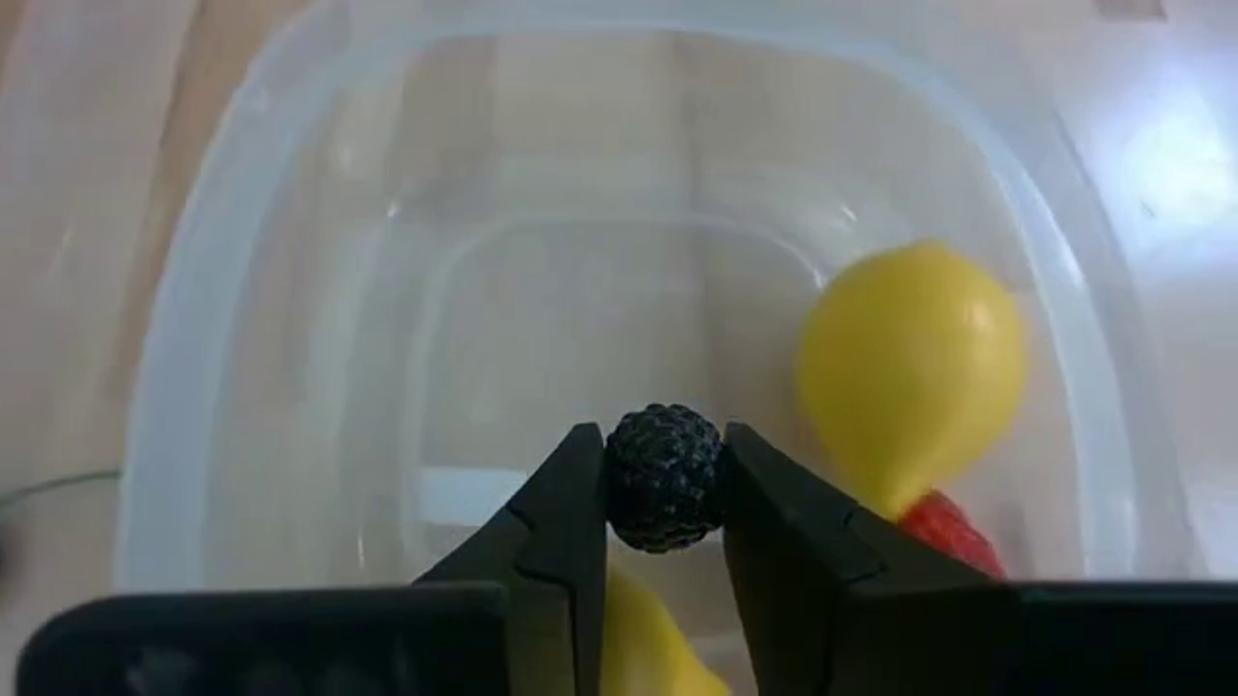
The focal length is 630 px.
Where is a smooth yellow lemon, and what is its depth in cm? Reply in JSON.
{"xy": [910, 368], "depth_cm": 12.3}
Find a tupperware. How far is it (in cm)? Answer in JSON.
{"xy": [639, 252], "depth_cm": 16.9}
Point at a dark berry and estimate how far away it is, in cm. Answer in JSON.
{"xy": [666, 476], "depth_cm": 9.8}
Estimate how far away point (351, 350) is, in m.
0.155
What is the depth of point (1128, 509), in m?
0.159
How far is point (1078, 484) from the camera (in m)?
0.160
